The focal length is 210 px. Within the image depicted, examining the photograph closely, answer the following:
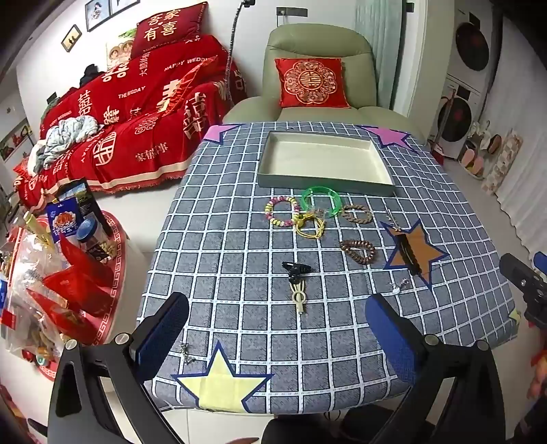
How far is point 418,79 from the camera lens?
32.70 inches

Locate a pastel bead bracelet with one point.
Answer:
(282, 211)

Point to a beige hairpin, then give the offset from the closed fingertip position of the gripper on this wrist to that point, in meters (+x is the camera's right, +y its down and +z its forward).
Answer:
(299,297), offset (0.033, 0.055, 0.154)

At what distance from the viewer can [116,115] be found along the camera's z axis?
121.2 centimetres

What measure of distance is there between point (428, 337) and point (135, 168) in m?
1.501

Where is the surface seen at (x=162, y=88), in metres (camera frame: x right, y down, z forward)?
(-0.880, -1.123, 1.166)

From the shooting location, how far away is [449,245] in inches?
12.88

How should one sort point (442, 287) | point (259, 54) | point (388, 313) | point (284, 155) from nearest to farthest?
point (388, 313) < point (442, 287) < point (284, 155) < point (259, 54)

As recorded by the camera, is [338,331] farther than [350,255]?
No

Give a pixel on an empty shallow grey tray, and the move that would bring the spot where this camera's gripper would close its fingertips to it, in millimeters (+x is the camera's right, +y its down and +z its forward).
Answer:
(383, 170), offset (256, -185, 310)

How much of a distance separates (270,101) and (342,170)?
84.0 centimetres

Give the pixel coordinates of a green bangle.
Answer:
(321, 201)

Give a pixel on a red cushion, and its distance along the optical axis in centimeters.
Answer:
(311,81), 97.7 centimeters

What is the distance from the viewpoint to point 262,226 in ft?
1.204

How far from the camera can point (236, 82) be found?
1310 millimetres

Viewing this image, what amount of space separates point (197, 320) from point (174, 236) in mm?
165

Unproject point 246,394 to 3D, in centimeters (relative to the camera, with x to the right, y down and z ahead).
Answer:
(-3.6, 19.8, 20.3)

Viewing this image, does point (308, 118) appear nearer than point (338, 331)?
No

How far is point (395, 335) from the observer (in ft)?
0.238

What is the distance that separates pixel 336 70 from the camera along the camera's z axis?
96.3cm

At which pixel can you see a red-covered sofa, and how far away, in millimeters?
(137, 112), 1231 millimeters

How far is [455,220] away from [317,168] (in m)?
0.366

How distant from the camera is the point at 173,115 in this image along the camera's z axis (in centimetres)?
96.9
